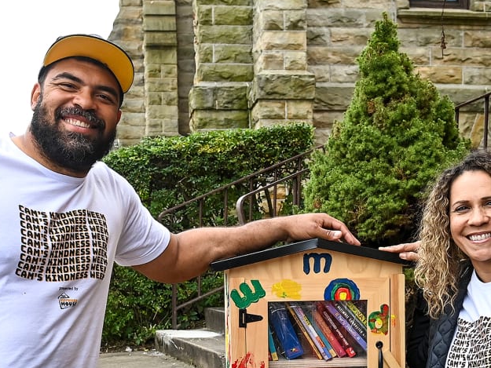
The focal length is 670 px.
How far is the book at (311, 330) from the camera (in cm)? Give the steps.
Edge pixels: (290, 303), (328, 360)
Real span ≈ 24.0 cm
Apparent span = sqrt((328 - 290)^2 + (360 - 303)^2) = 69 px
Distance from the camera = focal length * real span / apparent span = 670 * 24.0 / 69 = 233.0 cm
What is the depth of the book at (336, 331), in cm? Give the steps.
Edge pixels: (320, 302), (354, 356)
Real span ≈ 22.4 cm
Apparent span = sqrt((354 - 320)^2 + (356 - 302)^2) = 64 px
Distance from the camera = focal length * real span / apparent span = 670 * 22.4 / 64 = 234.5 cm
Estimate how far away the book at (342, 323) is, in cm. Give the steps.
Edge pixels: (325, 301), (366, 349)
Real span ≈ 22.2 cm
Apparent span = sqrt((366 - 325)^2 + (349 - 301)^2) = 63 px
Distance from the camera = focal length * real span / apparent span = 670 * 22.2 / 63 = 236.1 cm
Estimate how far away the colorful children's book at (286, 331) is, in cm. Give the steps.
Edge pixels: (272, 303), (295, 359)
Real span ≈ 21.1 cm
Apparent span = sqrt((295 - 272)^2 + (359 - 303)^2) = 61 px
Distance from the camera = focal length * real span / apparent span = 670 * 21.1 / 61 = 231.8 cm
